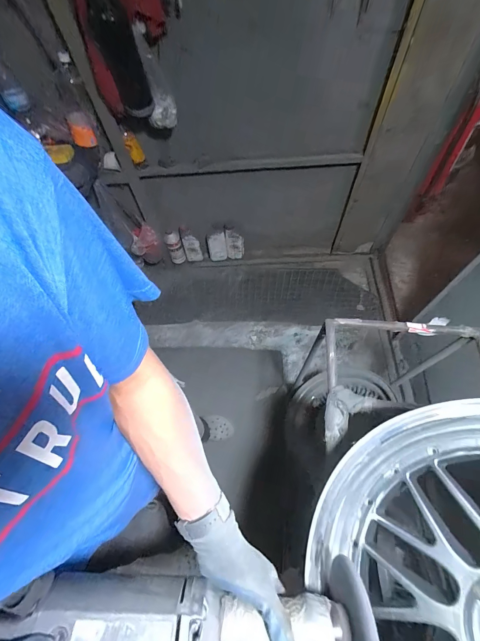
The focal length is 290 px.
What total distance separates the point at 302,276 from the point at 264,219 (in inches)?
15.32

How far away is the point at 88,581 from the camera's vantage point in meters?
0.345

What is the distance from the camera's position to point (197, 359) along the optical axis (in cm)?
138.9

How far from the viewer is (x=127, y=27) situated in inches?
28.02

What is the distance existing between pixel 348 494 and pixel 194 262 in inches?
50.54

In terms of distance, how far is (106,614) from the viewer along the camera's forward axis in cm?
31.2

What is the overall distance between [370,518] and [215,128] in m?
1.263

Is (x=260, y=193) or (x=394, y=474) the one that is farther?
(x=260, y=193)

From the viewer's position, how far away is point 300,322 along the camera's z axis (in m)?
1.424

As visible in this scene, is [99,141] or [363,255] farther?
[363,255]

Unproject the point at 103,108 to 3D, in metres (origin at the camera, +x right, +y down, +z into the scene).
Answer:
(-0.435, -0.676, 0.925)

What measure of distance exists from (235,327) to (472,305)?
0.921 meters

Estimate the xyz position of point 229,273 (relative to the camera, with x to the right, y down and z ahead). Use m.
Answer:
(-0.057, -0.246, 1.514)

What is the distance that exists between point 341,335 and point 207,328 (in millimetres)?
646

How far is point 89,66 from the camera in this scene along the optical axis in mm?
817

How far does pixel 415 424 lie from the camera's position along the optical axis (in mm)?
426

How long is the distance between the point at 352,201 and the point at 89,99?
3.811ft

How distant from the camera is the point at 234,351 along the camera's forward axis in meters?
1.379

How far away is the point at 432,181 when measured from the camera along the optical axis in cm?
126.7

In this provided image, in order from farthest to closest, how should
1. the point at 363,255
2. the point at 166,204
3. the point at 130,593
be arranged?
the point at 363,255 → the point at 166,204 → the point at 130,593

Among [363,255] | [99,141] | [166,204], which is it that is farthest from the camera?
[363,255]

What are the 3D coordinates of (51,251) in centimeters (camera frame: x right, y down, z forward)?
(-12.2, -4.5, 18.8)

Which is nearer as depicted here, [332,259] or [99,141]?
[99,141]
